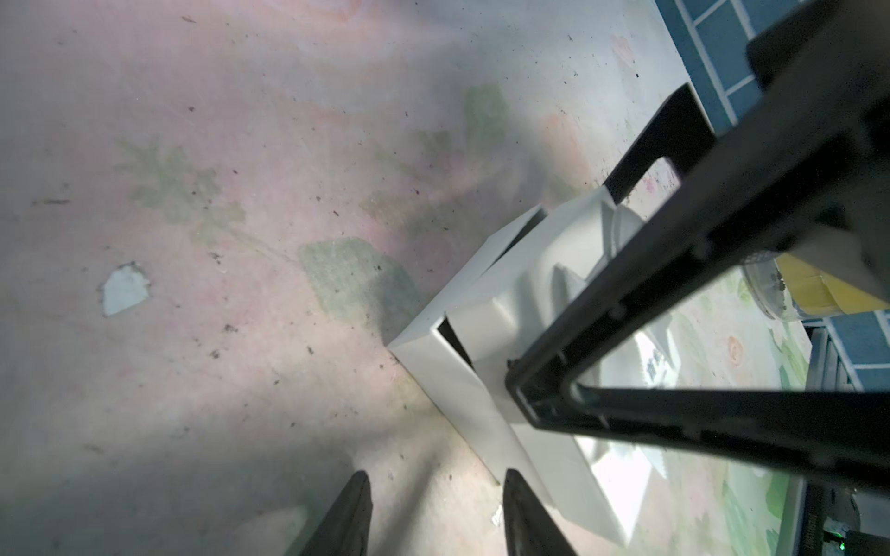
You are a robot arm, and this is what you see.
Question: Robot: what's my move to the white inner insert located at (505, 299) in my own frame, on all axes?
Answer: 19 mm right, 51 mm up, 11 mm forward

